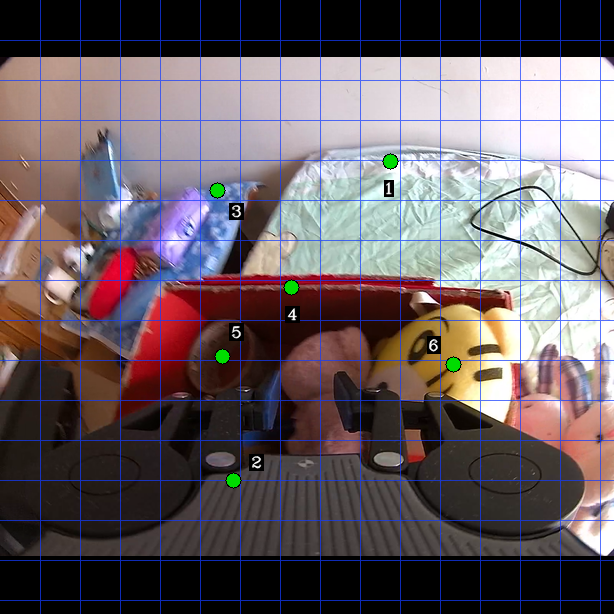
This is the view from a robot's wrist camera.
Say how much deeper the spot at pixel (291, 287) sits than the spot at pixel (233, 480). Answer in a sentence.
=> Compared with the spot at pixel (233, 480), the spot at pixel (291, 287) is farther from the lens by 5.9 inches.
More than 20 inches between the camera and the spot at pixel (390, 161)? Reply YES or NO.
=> NO
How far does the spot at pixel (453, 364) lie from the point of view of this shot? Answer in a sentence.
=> The estimated depth of the spot at pixel (453, 364) from the camera is 4.8 inches.
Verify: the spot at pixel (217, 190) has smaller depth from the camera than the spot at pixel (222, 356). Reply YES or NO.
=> NO
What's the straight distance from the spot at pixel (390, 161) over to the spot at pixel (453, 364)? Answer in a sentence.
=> The 3D distance between the spot at pixel (390, 161) and the spot at pixel (453, 364) comes to 16.1 inches.
